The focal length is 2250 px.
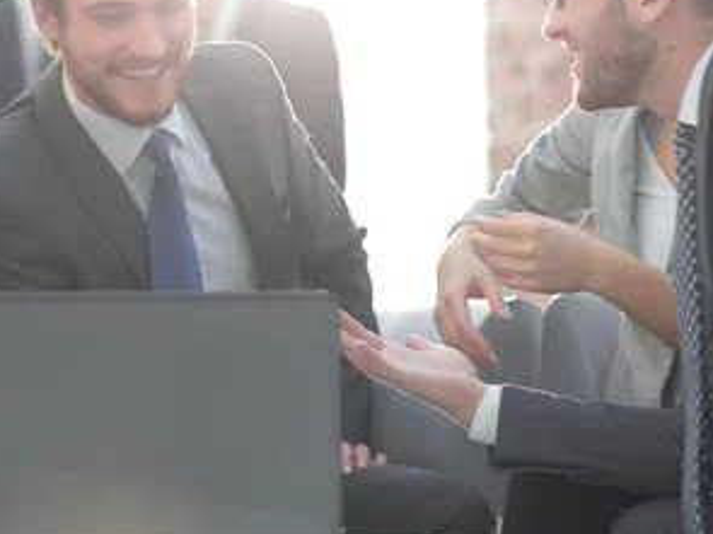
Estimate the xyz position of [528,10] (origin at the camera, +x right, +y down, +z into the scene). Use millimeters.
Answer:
(373, -558, 4920)

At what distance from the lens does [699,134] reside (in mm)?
2362

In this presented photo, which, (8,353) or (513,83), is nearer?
(8,353)

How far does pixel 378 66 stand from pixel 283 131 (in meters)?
3.04

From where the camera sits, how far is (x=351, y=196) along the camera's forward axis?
610 cm

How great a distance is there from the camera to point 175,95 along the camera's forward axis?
9.54 ft

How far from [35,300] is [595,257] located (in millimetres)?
879

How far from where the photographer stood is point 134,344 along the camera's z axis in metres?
2.03

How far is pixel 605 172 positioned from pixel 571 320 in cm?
37

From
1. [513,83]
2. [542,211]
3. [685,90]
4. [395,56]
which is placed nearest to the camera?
[685,90]

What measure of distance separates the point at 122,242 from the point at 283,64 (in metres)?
1.05

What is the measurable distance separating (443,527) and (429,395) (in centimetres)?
28

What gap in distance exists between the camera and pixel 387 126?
20.2 ft

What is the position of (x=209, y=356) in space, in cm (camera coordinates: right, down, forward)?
(-13, 8, 203)

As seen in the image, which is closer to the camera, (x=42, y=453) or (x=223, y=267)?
(x=42, y=453)

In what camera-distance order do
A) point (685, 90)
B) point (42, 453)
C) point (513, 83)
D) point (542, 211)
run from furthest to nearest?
point (513, 83) > point (542, 211) > point (685, 90) > point (42, 453)

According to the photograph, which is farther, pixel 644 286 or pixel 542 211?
pixel 542 211

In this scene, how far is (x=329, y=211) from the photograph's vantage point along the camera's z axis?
10.2ft

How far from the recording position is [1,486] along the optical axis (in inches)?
79.5

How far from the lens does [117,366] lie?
6.64 ft

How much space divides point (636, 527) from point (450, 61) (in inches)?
142

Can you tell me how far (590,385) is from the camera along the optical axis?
325 cm

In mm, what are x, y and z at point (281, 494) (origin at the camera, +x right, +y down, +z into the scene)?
(-68, 205, 2036)
